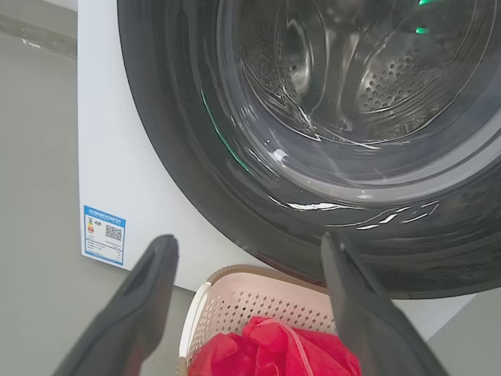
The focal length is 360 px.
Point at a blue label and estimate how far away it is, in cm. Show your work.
Position in the image: (105, 235)
Edges: (83, 234), (124, 237)
Span in pixels = sqrt((124 - 83)^2 + (237 - 234)^2) = 41 px
Actual span ≈ 7.2 cm
Distance = focal length * actual span / span in pixels = 360 * 7.2 / 41 = 63.2 cm
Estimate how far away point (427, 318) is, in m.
0.54
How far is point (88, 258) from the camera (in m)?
0.63
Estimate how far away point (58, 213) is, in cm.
68.2
